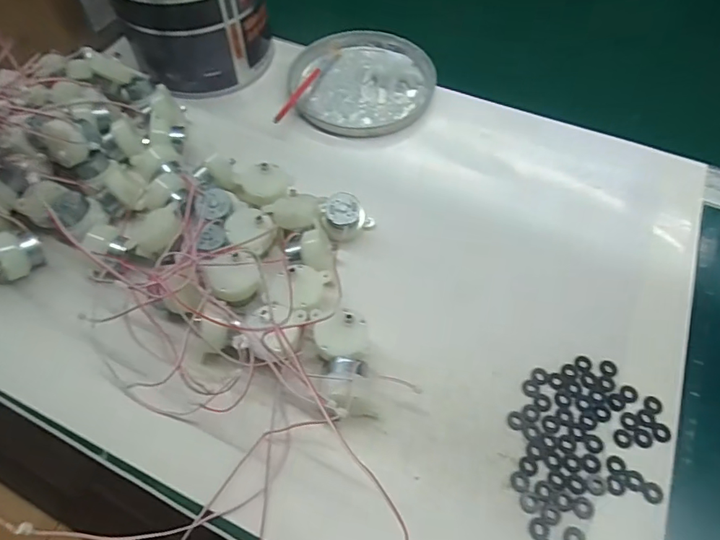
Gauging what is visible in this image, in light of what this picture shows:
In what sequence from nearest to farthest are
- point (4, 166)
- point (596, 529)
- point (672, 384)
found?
point (596, 529) → point (672, 384) → point (4, 166)

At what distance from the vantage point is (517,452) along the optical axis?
0.273 meters

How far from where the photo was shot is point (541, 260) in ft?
1.150

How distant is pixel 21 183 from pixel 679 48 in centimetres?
97.9

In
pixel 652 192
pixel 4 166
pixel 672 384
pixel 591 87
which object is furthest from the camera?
pixel 591 87

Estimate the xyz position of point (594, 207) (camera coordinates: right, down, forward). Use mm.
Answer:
(182, -49, 376)

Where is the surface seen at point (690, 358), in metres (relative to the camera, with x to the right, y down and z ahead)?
(0.208, 0.056, 0.305)

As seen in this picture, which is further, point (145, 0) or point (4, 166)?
point (145, 0)

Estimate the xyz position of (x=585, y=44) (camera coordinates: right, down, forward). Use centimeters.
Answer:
(42.9, -42.7, 91.7)

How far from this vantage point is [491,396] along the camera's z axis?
293 millimetres

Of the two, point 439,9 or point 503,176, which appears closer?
point 503,176

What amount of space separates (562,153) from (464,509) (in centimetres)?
28.9

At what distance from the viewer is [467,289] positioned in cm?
33.8

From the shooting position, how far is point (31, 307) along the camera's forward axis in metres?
0.339

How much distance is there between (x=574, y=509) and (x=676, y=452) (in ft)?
0.235

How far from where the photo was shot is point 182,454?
1.463 ft

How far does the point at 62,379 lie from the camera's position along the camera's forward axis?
0.373 meters

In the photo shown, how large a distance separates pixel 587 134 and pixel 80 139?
0.398 m

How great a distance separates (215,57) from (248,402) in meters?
0.295

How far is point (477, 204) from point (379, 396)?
173mm

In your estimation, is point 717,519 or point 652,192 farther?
point 652,192

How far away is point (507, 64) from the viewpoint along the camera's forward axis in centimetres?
99.1

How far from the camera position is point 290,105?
40.4 centimetres
